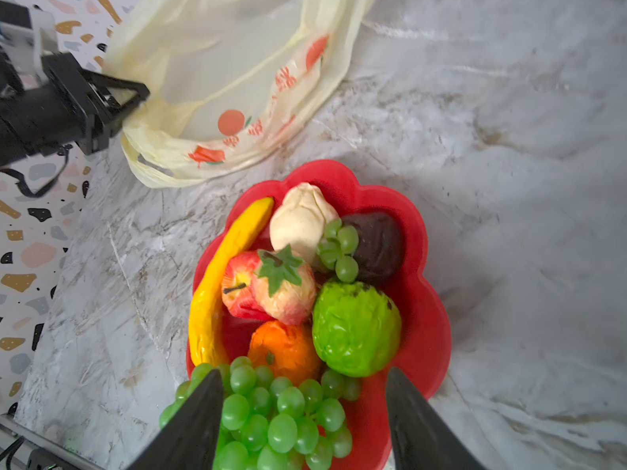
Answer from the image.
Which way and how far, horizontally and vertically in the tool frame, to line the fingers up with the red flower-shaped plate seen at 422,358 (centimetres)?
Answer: Right 7.9 centimetres; down 6.5 centimetres.
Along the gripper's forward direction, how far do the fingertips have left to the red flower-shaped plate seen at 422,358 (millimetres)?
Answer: ~64 millimetres.
